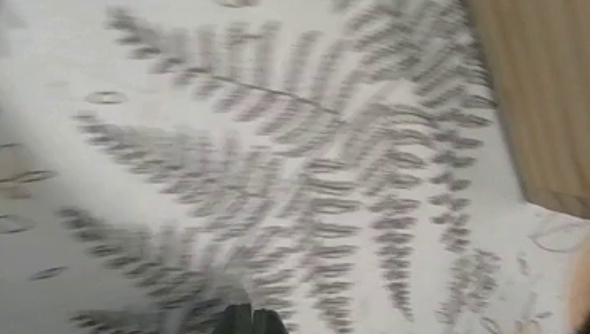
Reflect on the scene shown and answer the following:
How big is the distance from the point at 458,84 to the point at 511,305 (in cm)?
6.6

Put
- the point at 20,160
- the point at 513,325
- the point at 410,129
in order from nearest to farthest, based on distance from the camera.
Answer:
the point at 20,160 < the point at 410,129 < the point at 513,325

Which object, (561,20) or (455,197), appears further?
(455,197)

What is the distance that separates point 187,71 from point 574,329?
0.481 ft

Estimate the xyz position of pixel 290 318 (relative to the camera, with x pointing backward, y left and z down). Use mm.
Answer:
(-157, 1, 35)

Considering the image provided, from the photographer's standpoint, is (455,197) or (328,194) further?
(455,197)

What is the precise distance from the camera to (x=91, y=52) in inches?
5.02

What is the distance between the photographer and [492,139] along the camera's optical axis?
0.18 metres

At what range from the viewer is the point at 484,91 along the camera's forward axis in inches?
7.00

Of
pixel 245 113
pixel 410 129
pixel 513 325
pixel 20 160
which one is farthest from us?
pixel 513 325

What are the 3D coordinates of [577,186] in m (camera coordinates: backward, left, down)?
(-0.173, -0.069, 0.005)

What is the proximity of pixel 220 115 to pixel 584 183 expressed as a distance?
9.1 cm

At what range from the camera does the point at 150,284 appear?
0.14 metres

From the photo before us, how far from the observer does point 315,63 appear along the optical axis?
15.2 cm

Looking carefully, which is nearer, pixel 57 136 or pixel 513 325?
pixel 57 136

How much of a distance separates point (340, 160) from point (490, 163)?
1.84 inches

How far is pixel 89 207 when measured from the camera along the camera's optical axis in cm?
13.1

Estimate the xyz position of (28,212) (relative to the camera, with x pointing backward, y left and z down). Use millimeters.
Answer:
(-125, 49, 8)

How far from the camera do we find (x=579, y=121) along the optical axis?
0.530ft

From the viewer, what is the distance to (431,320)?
0.590 feet

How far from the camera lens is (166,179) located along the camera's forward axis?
0.452 ft

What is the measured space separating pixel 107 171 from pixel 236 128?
2.8cm
